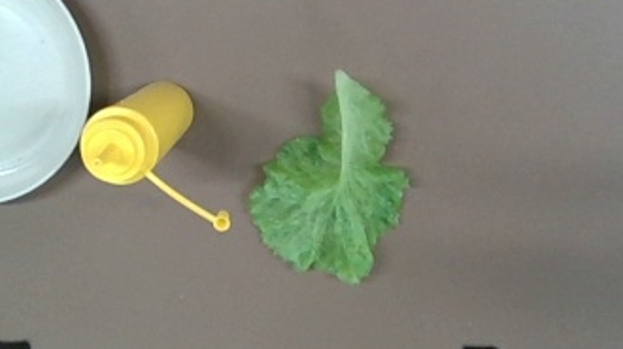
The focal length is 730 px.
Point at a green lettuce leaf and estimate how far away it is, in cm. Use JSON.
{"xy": [327, 199], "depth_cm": 56.2}
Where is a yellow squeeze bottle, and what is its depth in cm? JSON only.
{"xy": [131, 132], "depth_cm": 42.5}
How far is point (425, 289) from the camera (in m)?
0.593
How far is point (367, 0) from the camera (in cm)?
55.8
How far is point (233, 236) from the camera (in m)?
0.591
